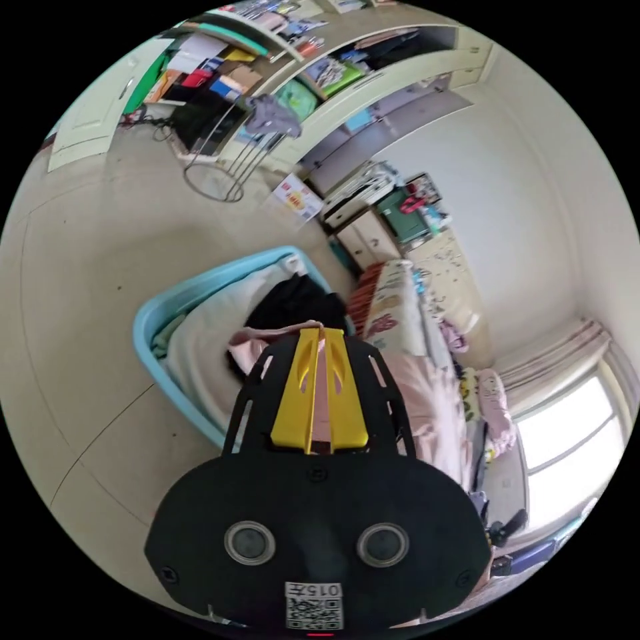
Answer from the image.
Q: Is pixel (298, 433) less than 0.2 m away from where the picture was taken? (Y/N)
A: Y.
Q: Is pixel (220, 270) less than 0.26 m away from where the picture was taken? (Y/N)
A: N.
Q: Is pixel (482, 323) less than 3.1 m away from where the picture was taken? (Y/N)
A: Y.
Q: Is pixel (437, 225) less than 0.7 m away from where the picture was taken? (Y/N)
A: N.
